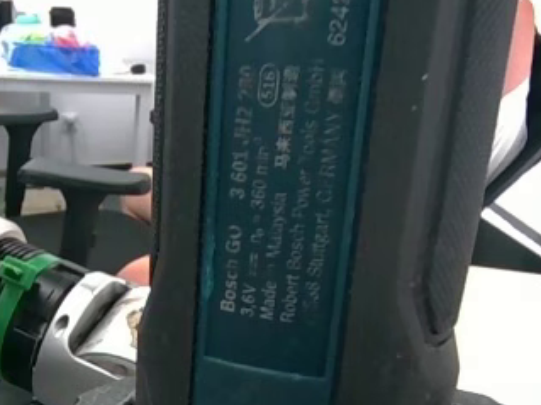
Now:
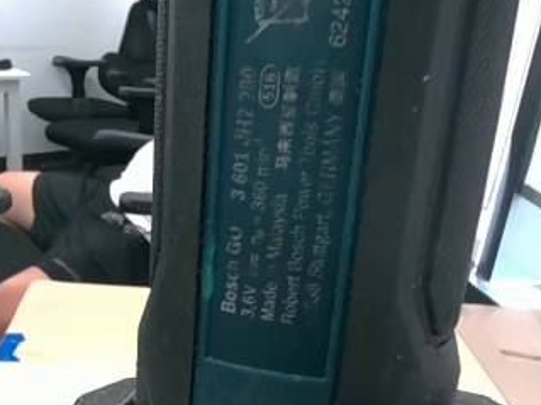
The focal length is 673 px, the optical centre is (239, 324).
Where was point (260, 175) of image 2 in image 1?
moved
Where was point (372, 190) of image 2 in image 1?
on the gripper
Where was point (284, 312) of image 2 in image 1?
moved
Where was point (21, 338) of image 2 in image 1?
hidden
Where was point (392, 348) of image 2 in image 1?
on the gripper
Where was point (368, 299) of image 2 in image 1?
on the gripper
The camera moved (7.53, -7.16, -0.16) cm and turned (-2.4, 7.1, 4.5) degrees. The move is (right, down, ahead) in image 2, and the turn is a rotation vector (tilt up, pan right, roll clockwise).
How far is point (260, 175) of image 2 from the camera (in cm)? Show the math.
In image 1: it moved, so can't triangulate
Estimated depth ≈ 6.1 cm
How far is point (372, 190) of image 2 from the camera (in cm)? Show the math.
In image 1: it moves with the camera, so can't triangulate
Estimated depth ≈ 6.0 cm
